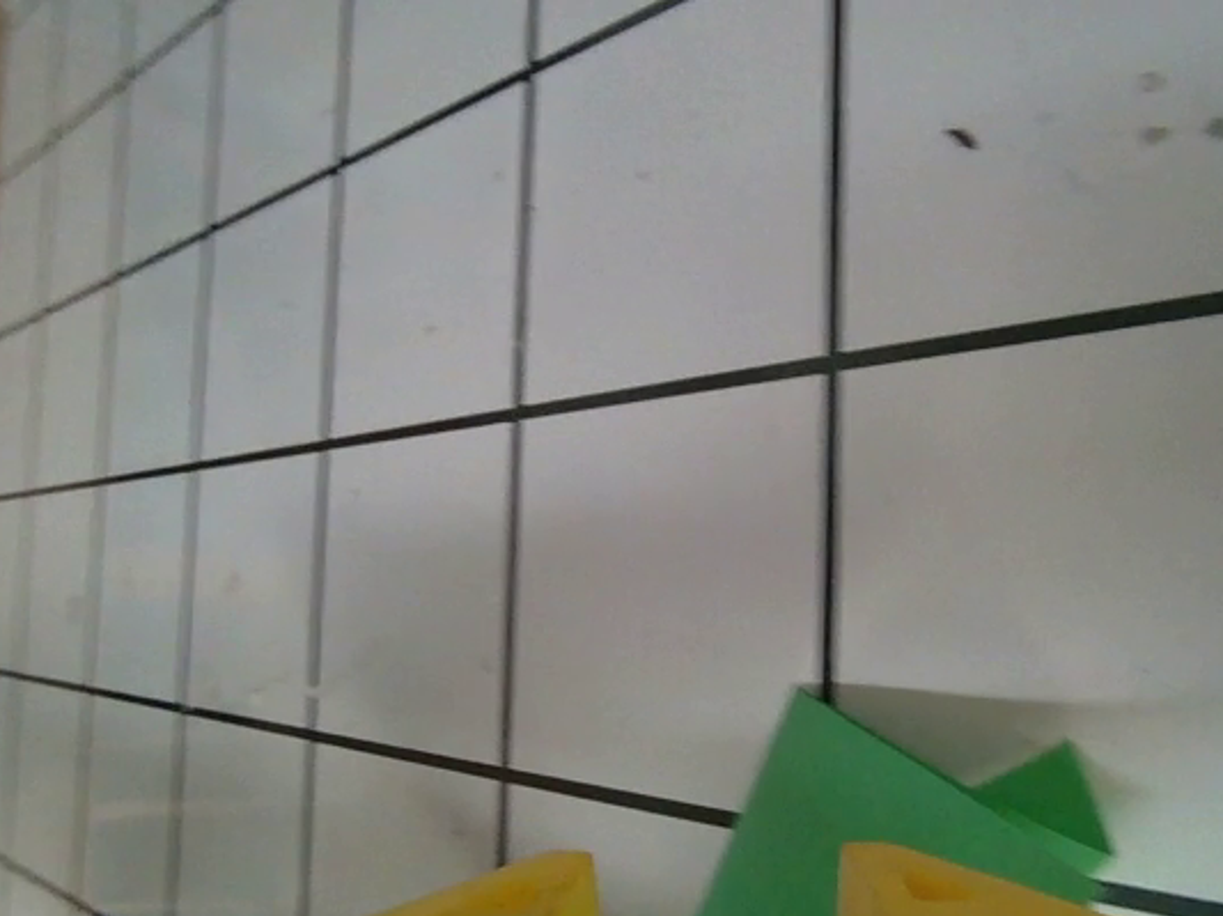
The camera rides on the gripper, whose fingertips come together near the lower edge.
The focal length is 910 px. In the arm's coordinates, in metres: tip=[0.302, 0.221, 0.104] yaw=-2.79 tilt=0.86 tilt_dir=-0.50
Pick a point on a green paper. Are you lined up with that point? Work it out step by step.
Green paper: pixel (1045, 793)
Where the gripper would land if lowered straight down: (1005, 806)
Gap right in the picture ≈ 0.005 m
Gap up in the picture ≈ 0.002 m
Picture right, in the arm's axes = (cos(yaw), sin(yaw)) = (cos(-2.79), sin(-2.79)) = (-0.939, -0.344)
Picture up, in the arm's axes = (-sin(yaw), cos(yaw)) = (0.344, -0.939)
Move = gap right × picture right + gap up × picture up = 0.005 × (-0.939, -0.344) + 0.002 × (0.344, -0.939) = (-0.004, -0.004) m
New position = tip + move = (0.302, 0.221) + (-0.004, -0.004) = (0.298, 0.217) m
Distance to move = √((-0.004)² + (-0.004)²) = 0.006 m
Lined up (within 0.02 m)? 0.006 < 0.02, so yes
